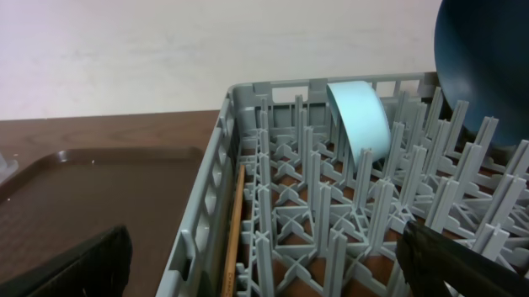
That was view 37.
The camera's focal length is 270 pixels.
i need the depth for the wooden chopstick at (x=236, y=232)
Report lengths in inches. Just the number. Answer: 11.4
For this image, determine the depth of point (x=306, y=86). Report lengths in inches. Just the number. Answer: 18.1
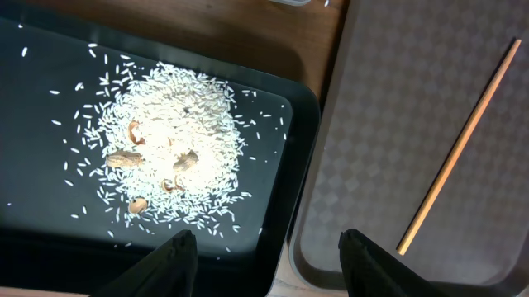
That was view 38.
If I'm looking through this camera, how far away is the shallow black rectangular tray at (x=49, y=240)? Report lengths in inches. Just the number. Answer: 8.6
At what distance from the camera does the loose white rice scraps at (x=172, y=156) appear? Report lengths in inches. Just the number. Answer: 8.5
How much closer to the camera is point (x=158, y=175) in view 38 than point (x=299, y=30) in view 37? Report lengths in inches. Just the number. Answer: 12.3
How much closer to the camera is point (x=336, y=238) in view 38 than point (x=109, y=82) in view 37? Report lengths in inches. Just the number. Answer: 13.0
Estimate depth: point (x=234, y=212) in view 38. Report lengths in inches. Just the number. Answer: 9.5
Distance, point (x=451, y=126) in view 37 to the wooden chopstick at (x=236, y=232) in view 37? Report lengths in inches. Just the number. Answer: 13.0
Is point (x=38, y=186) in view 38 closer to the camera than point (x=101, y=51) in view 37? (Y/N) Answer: Y
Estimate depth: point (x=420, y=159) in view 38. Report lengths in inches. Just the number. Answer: 10.4
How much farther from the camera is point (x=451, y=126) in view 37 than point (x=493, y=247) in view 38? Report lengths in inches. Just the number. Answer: 3.2
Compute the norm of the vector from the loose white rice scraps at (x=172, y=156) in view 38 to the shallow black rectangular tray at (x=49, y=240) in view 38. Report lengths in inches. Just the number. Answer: 4.8
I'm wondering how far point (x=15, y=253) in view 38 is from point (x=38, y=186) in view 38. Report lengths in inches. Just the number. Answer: 2.1
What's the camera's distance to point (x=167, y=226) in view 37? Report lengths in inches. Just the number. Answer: 12.7
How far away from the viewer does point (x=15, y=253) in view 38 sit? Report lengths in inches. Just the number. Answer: 8.1
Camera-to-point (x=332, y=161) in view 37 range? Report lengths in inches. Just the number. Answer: 16.0
